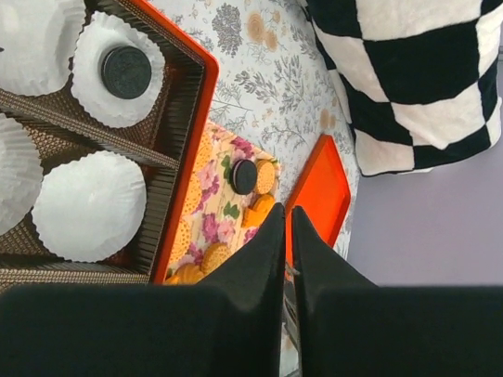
**If the gripper always grabs whichever remaining object is closest to the camera, would it grab the orange cookie at pixel [267, 173] earlier than the black cookie at pixel [124, 72]?
(A) yes
(B) no**
B

**Which way would you flick the black cookie at pixel [124, 72], left or right from the camera's view, to widen its gap to the golden cookie at pixel [218, 249]?
(A) right
(B) left**
B

**If the picture were mirrored top-to-bottom, would the orange cookie at pixel [267, 173] then sit nearer the bottom edge than the golden cookie at pixel [218, 249]?
(A) yes
(B) no**
A

**After applying np.flipud to the image, which would appear lower, the golden cookie at pixel [218, 249] or the black cookie at pixel [124, 72]?
(A) the black cookie
(B) the golden cookie**
A

**When the golden cookie at pixel [218, 249] is spotted after the black cookie at pixel [124, 72] during a straight side-to-side glance across the photo, toward which side, right or left, is the glance moving?
(A) right
(B) left**
A

